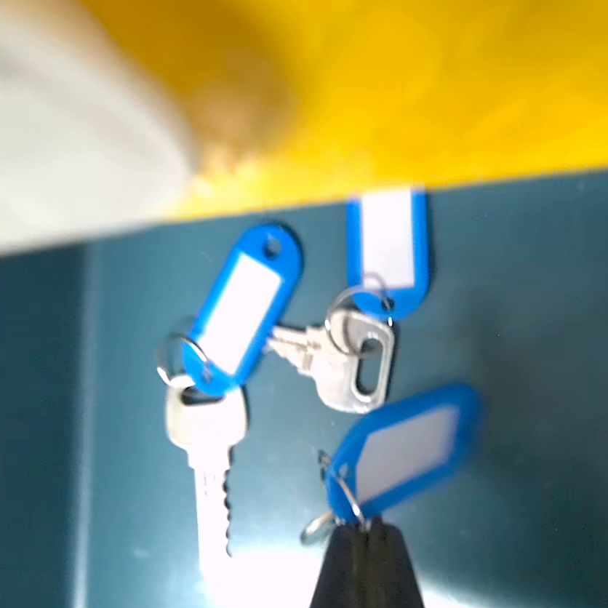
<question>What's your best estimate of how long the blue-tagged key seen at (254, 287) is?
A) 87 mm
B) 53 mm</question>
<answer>B</answer>
